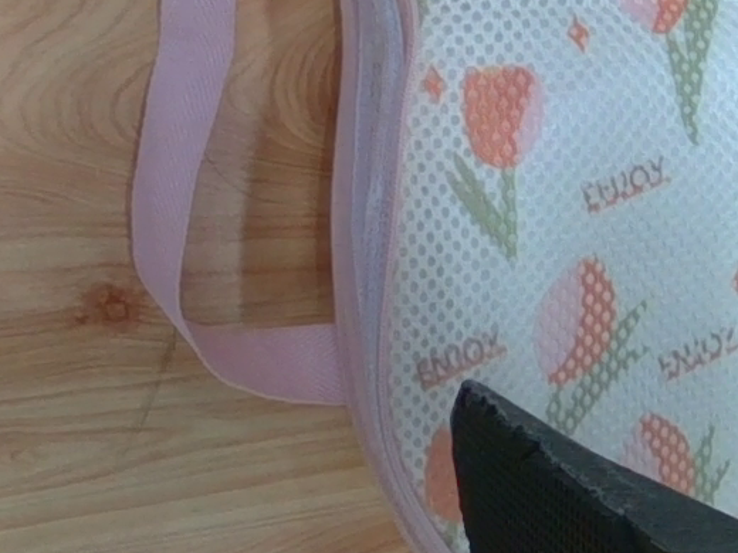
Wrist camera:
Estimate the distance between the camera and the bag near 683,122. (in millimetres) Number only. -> 228
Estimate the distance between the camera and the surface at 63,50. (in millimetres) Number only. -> 216
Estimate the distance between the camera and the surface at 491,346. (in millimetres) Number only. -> 216
